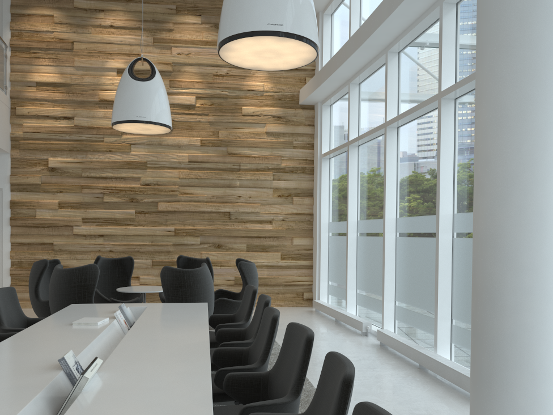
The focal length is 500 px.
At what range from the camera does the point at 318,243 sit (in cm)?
1045

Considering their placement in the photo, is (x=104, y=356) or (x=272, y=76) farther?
(x=272, y=76)

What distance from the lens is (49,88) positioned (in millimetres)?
10290

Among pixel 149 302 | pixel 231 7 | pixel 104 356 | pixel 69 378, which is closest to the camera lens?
pixel 69 378

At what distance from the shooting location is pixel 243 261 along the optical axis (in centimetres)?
745

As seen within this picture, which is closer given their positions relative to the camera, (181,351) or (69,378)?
(69,378)

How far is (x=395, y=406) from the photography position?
442cm

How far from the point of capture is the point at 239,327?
200 inches

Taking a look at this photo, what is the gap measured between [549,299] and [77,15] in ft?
33.5

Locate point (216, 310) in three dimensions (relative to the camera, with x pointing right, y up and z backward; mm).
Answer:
(-874, -1510, -7254)

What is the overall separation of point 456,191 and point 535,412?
9.74 ft

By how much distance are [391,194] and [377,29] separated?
7.44 feet

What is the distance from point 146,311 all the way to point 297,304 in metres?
5.87

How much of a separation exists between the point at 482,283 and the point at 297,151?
295 inches

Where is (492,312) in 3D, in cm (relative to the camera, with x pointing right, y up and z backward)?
(150, -72, -344)

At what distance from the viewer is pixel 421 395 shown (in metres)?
4.73

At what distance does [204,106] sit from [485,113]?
7.73 m

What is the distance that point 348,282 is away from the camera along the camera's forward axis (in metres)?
8.86

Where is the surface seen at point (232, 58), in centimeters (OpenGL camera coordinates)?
(-39, 131, -454)

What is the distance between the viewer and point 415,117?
22.3 ft

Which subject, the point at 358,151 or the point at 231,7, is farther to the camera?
the point at 358,151

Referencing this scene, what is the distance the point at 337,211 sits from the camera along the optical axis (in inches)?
392

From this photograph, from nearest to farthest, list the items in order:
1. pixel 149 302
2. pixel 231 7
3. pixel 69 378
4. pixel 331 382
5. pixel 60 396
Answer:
pixel 331 382
pixel 60 396
pixel 69 378
pixel 231 7
pixel 149 302
